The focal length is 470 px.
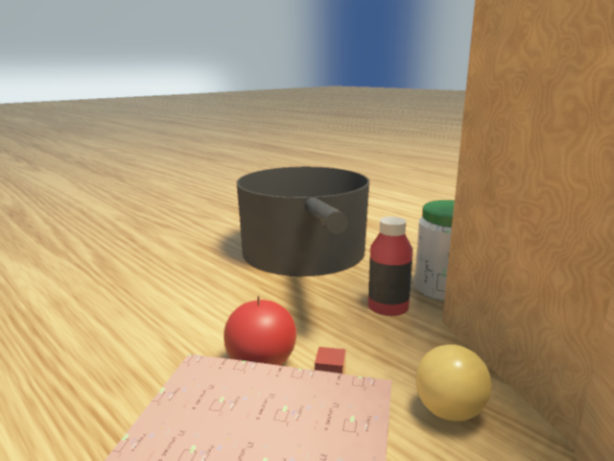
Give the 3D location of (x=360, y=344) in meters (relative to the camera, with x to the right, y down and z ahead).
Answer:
(0.056, 0.120, 0.492)

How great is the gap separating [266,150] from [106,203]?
71.1 centimetres

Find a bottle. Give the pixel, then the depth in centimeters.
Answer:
[390,269], 52.7 centimeters

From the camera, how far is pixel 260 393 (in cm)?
37.2

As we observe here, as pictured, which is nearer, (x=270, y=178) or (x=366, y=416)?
(x=366, y=416)

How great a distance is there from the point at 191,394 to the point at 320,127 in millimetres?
1940

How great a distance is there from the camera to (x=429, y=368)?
1.226 ft

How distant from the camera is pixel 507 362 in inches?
16.83

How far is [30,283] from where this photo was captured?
63.6 centimetres

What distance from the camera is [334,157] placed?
1476 mm

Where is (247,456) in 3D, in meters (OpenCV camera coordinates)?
(-0.040, 0.151, 0.312)

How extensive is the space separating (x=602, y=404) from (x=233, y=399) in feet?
0.86

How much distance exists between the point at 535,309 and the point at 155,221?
69.8cm

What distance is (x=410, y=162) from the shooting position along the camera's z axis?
1.39 metres

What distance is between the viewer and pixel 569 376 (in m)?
0.36

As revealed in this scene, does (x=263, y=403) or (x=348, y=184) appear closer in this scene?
(x=263, y=403)

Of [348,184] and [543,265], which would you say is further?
[348,184]

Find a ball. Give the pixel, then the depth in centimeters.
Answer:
[453, 382], 35.8 centimeters

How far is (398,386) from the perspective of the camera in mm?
427

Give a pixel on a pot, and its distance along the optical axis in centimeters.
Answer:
[290,226], 62.5 centimeters
